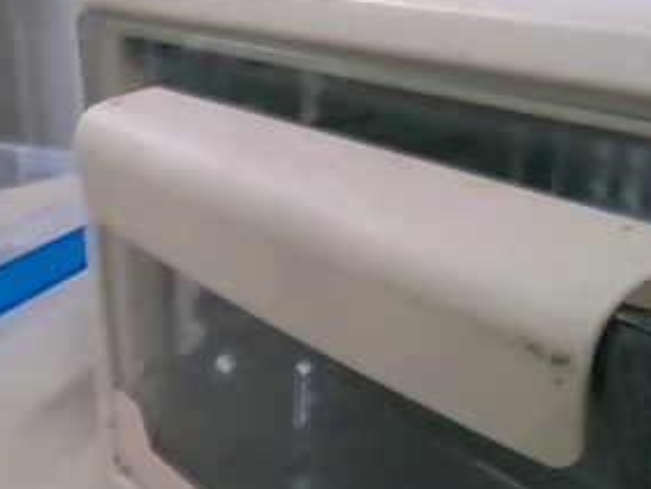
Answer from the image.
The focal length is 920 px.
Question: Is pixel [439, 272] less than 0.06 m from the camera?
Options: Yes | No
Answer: No

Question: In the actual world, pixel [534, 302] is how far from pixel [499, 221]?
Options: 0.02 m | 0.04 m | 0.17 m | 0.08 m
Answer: 0.02 m

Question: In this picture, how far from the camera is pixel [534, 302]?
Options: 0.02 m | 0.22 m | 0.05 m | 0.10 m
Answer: 0.10 m

